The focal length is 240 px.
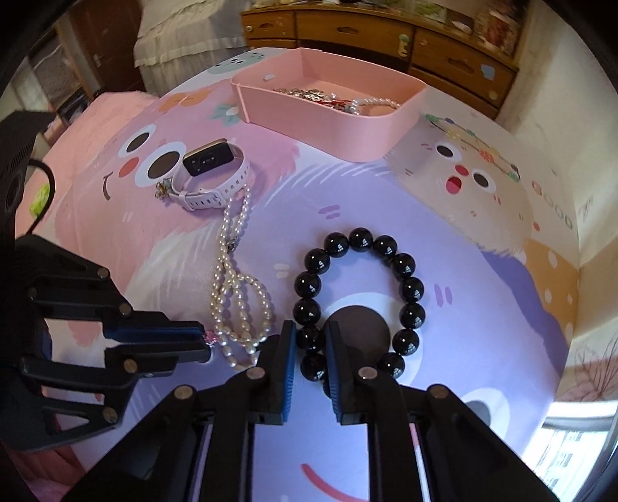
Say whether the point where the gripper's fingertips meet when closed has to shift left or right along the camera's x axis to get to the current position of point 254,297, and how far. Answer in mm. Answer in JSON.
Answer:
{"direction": "left", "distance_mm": 35}

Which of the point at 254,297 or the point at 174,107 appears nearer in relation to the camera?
the point at 254,297

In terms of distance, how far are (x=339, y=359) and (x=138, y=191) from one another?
24.3 centimetres

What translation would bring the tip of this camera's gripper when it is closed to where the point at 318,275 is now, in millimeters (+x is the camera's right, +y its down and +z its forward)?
(4, -31, 14)

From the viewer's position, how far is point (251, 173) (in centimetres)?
17.9

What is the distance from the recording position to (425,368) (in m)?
0.12

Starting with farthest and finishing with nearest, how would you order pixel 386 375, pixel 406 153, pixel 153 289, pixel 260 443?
pixel 406 153
pixel 153 289
pixel 260 443
pixel 386 375

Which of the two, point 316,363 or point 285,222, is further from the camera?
point 285,222

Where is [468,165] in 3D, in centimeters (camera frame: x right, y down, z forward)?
(15.3, -9.7, 17.6)

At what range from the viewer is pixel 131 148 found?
0.747ft

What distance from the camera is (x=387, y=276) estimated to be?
14.0 cm

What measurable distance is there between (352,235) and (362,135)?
3.06 inches

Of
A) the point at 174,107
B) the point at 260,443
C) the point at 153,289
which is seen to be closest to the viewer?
the point at 260,443

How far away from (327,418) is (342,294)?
7.3 cm

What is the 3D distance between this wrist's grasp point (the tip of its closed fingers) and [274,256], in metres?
0.05

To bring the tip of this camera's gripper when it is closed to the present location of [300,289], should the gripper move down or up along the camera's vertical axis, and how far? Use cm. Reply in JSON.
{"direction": "up", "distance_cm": 2.4}

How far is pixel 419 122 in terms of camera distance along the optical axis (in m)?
0.20

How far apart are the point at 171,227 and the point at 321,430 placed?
0.18 meters

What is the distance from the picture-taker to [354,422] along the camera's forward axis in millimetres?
67

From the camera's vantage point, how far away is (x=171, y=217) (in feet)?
0.55

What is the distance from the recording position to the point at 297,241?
153 mm

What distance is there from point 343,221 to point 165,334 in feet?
0.43

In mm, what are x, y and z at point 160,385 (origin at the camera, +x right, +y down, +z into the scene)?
(-100, 80, 120)

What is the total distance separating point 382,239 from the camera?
0.455 ft

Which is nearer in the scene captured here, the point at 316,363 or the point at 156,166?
the point at 316,363

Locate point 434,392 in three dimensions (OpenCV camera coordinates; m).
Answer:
(0.042, 0.043, 0.063)

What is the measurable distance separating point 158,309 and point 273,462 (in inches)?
4.91
